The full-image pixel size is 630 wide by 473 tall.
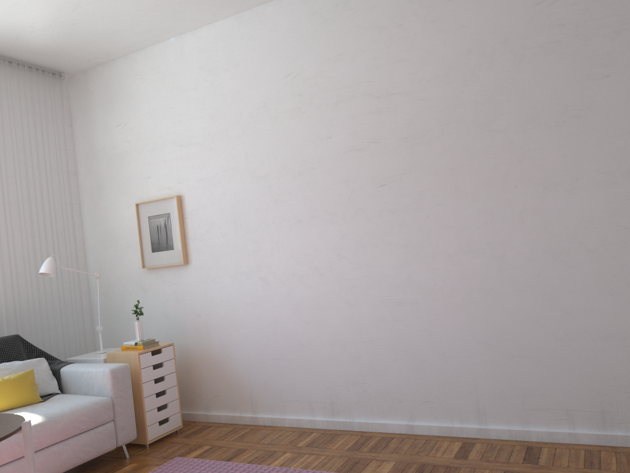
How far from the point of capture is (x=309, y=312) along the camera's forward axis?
12.1 ft

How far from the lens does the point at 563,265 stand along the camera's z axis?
294 cm

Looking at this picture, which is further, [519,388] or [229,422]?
[229,422]

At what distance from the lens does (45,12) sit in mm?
3529

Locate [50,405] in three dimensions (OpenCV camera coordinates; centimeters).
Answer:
(-154, 93, 318)

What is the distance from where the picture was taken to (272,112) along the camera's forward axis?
12.3 ft

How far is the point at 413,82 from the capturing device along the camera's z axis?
3.28 metres

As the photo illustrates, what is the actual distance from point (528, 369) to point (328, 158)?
5.75 feet

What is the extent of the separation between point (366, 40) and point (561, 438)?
2575 millimetres

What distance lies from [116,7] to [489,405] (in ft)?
11.2

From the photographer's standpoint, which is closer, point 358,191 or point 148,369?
point 358,191

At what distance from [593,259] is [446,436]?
51.9 inches

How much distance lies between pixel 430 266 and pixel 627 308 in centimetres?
105

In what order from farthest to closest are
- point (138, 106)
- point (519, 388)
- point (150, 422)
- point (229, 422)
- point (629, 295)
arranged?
point (138, 106) > point (229, 422) > point (150, 422) > point (519, 388) > point (629, 295)

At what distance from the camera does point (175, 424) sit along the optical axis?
3863 millimetres

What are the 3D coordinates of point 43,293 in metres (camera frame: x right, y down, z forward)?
(-2.08, 0.36, 4.19)

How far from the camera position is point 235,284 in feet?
13.0

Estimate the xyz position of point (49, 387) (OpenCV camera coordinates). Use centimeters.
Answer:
(-168, 90, 345)

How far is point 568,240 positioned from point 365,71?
5.15ft

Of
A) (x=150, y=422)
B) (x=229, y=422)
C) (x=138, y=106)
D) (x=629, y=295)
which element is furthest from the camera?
(x=138, y=106)

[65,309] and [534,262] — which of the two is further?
[65,309]

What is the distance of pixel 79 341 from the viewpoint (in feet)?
14.5

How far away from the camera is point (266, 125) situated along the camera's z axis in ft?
12.4
